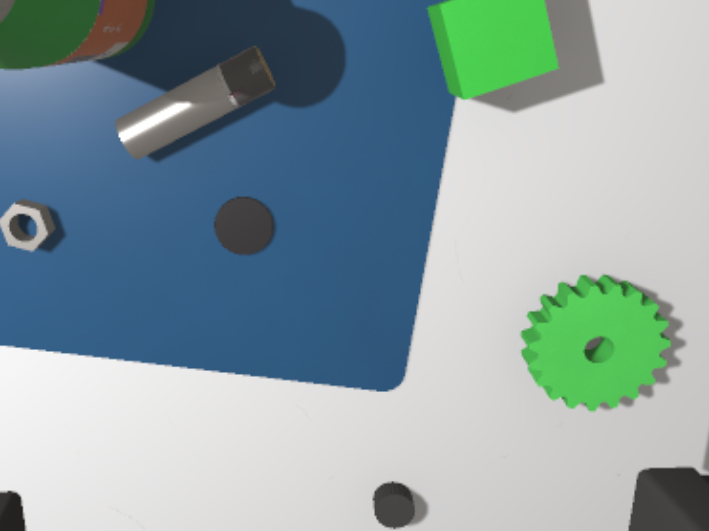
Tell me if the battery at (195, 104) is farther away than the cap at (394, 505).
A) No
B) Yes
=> A) No
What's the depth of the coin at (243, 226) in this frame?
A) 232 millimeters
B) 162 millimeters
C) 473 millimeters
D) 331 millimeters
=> D) 331 millimeters
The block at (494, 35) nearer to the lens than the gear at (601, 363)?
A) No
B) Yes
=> B) Yes
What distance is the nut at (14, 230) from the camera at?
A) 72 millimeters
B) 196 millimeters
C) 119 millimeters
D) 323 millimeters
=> D) 323 millimeters
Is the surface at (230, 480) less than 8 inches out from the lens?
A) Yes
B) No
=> B) No
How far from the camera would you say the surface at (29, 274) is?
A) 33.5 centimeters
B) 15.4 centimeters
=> A) 33.5 centimeters
